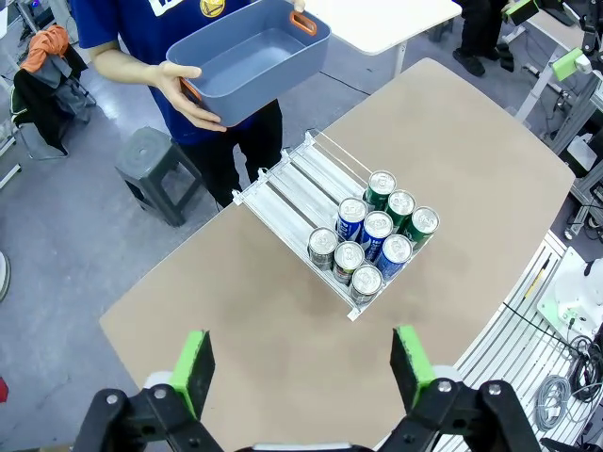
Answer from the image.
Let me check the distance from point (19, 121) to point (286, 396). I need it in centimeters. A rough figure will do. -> 239cm
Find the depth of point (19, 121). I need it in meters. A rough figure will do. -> 1.62m
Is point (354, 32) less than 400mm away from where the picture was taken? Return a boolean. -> False
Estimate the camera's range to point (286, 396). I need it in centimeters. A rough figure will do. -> 61cm
